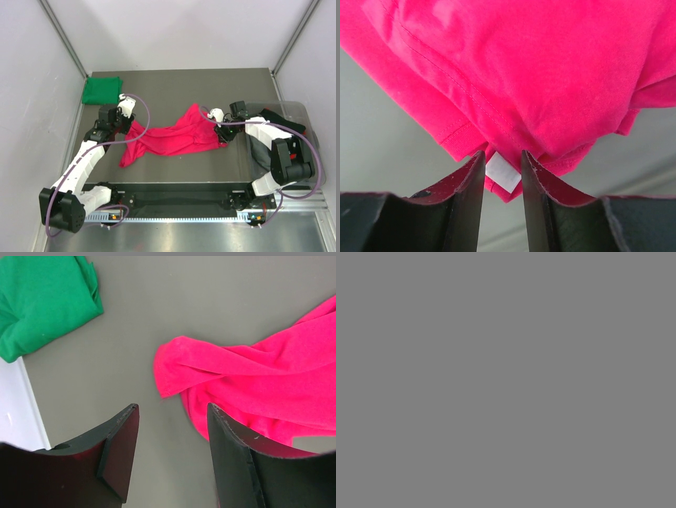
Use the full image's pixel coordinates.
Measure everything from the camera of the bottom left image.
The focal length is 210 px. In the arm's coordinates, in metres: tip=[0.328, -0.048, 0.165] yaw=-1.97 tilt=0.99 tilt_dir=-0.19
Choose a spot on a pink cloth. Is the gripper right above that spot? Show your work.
Pink cloth: at (262, 376)
Going straight down, the gripper lands at: (203, 404)
Error right in the image ≈ 0.076 m
Error up in the image ≈ 0.035 m
Image right, in the arm's axes = (cos(yaw), sin(yaw)) = (cos(-1.97), sin(-1.97)) = (-0.389, -0.921)
Image up, in the arm's axes = (-sin(yaw), cos(yaw)) = (0.921, -0.389)
Move = error right * image right + error up * image up = 0.076 * (-0.389, -0.921) + 0.035 * (0.921, -0.389) = (0.003, -0.084) m
New position = tip + move = (0.328, -0.048) + (0.003, -0.084) = (0.331, -0.132) m
Distance to move = sqrt(0.003^2 + (-0.084)^2) = 0.084 m
Lined up (within 0.02 m)? 0.084 >= 0.02, so no
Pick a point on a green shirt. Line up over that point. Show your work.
Green shirt: at (41, 297)
Going straight down, the gripper lands at: (203, 404)
Error right in the image ≈ -0.261 m
Error up in the image ≈ 0.176 m
Image right, in the arm's axes = (cos(yaw), sin(yaw)) = (cos(-1.97), sin(-1.97)) = (-0.389, -0.921)
Image up, in the arm's axes = (-sin(yaw), cos(yaw)) = (0.921, -0.389)
Move = error right * image right + error up * image up = -0.261 * (-0.389, -0.921) + 0.176 * (0.921, -0.389) = (0.264, 0.172) m
New position = tip + move = (0.328, -0.048) + (0.264, 0.172) = (0.592, 0.124) m
Distance to move = sqrt(0.264^2 + 0.172^2) = 0.315 m
Lined up to begin with (within 0.02 m)? 0.315 >= 0.02, so no
